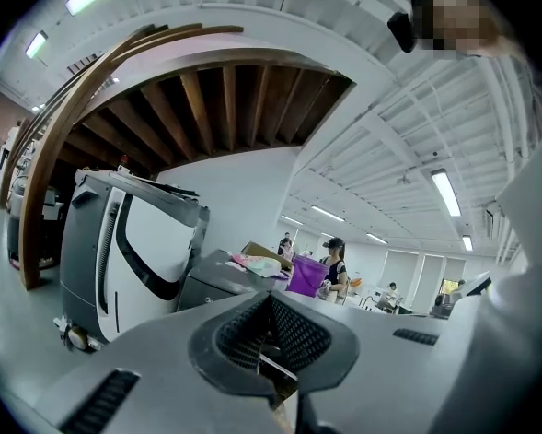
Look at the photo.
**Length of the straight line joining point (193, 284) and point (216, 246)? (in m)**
Point (216, 246) lies at a distance from point (193, 284) of about 1.291 meters.

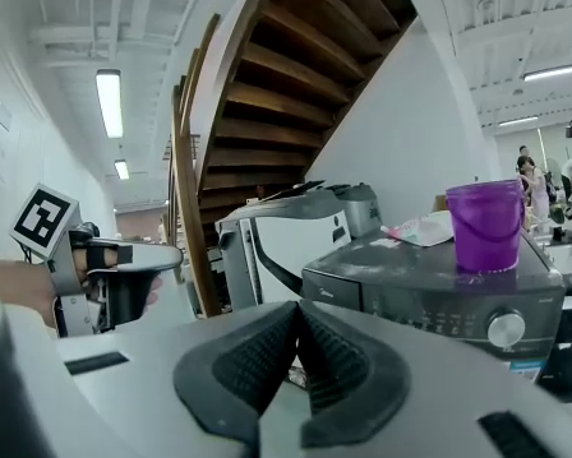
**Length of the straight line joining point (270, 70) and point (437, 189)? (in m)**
Point (437, 189) lies at a distance from point (270, 70) of about 1.468 meters.

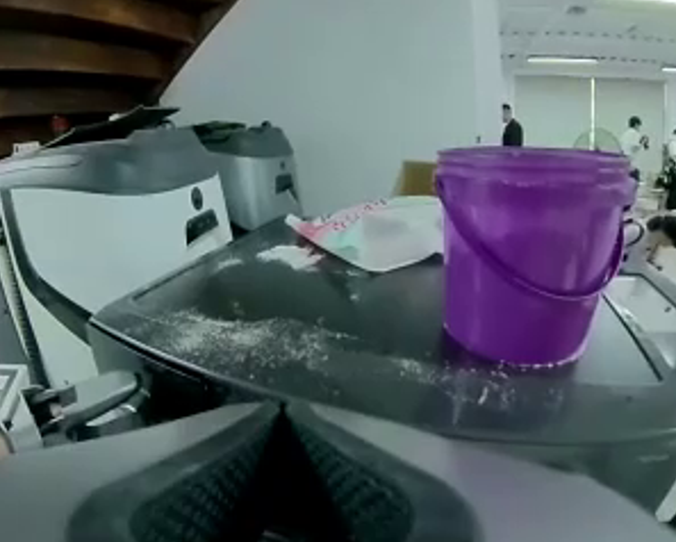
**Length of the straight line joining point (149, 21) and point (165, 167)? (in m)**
Point (165, 167) lies at a distance from point (149, 21) of about 1.113 meters.

